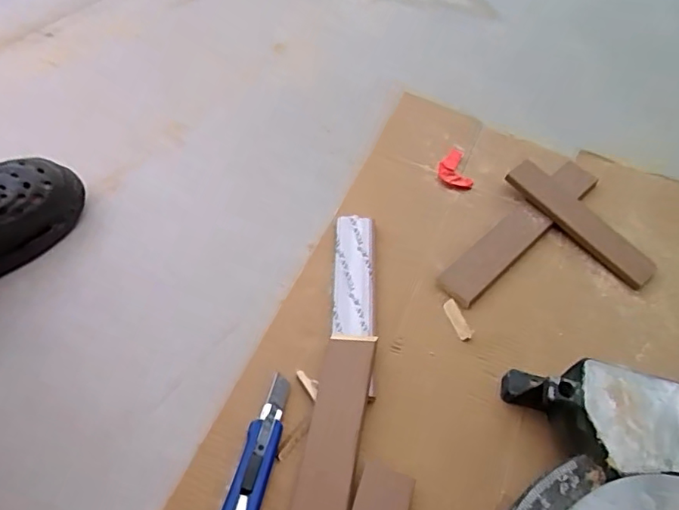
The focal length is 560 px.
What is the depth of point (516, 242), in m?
0.715
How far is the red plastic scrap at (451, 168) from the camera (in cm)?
78.1
